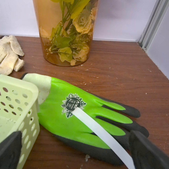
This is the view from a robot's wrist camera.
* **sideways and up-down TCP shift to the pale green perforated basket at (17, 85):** Left: 6.8 centimetres and up: 0.9 centimetres
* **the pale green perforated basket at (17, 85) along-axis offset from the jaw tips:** 6.1 centimetres
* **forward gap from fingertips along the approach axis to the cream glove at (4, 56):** 23.9 centimetres
